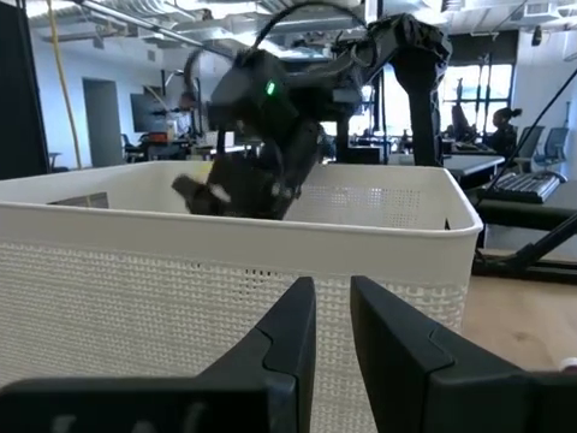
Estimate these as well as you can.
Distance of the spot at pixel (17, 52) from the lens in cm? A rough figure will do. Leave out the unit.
208

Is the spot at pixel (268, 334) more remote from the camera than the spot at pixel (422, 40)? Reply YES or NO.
NO

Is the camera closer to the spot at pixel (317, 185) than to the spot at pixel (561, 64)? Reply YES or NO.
YES

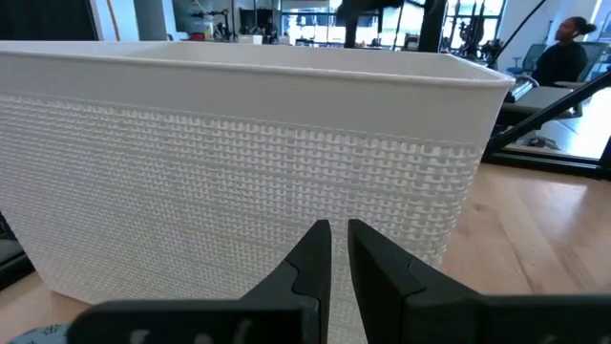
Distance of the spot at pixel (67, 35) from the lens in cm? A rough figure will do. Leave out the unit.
189

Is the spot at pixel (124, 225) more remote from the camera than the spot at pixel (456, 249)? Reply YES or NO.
NO

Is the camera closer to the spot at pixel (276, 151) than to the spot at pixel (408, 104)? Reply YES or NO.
NO

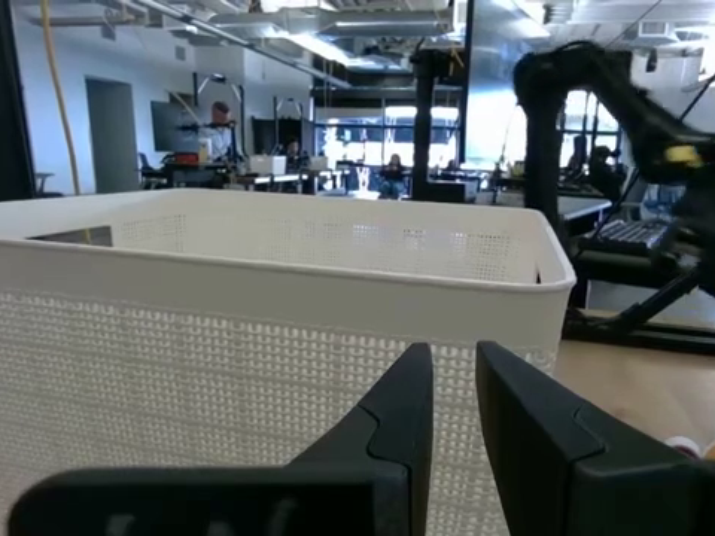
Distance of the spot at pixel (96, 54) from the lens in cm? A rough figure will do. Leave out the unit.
413

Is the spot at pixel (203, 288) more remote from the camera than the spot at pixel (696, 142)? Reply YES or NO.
NO

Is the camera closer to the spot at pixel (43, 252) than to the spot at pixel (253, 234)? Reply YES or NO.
YES

